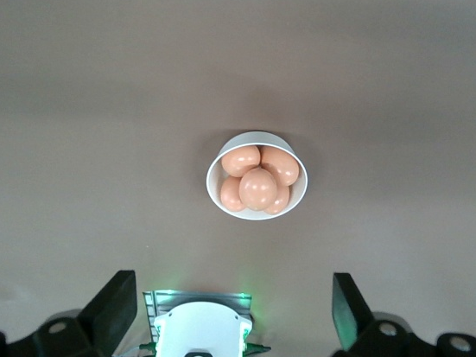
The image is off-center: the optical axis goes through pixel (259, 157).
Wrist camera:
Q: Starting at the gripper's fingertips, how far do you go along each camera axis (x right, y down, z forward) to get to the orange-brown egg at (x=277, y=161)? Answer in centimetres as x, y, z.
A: 3.1, -5.6, 21.0
